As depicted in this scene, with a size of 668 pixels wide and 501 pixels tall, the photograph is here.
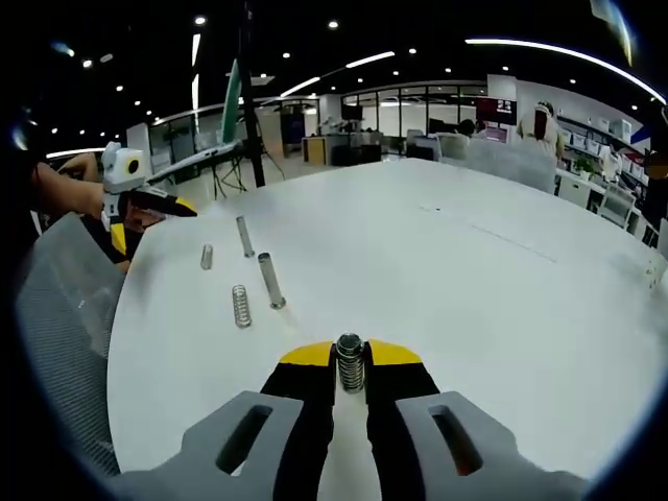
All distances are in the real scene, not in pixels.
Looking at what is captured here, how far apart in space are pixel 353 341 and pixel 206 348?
0.146 metres

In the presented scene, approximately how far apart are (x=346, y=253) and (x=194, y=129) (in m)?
6.133

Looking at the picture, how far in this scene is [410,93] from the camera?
4693 mm

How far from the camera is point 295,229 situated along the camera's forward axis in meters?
0.370

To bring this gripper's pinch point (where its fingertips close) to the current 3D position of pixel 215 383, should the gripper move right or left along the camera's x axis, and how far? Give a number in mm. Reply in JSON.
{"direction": "left", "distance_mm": 106}

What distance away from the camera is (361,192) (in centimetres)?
54.1

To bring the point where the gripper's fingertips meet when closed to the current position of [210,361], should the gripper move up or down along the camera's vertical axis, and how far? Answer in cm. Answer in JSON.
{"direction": "down", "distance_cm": 3.9}

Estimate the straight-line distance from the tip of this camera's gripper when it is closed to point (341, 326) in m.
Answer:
0.063

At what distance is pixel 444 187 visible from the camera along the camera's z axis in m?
0.582

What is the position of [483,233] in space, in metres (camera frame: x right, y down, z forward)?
(0.242, -0.022, 0.324)

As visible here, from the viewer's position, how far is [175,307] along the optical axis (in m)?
0.202

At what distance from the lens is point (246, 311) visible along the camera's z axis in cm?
20.1

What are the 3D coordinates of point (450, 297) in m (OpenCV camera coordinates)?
(0.112, 0.054, 0.206)

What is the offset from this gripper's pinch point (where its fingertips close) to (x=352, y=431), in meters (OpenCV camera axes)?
(0.002, 0.057, -0.021)

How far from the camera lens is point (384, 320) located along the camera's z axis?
0.189 meters

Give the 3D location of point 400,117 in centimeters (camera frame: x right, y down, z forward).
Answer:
(152.1, -340.8, 501.5)

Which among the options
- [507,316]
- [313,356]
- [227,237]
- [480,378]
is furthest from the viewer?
[227,237]

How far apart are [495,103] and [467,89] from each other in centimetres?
283.3

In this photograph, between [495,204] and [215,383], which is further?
[495,204]

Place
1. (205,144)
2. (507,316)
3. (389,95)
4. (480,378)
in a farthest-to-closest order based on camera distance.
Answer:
(389,95) → (205,144) → (507,316) → (480,378)

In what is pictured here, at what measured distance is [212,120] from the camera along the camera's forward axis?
13.960ft

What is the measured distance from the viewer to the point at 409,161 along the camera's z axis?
1.005 m

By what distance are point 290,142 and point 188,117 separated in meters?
2.976

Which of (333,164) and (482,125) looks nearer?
(482,125)

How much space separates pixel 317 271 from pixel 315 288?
0.102 feet

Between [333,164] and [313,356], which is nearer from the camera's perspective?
[313,356]

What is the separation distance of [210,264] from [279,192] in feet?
1.176
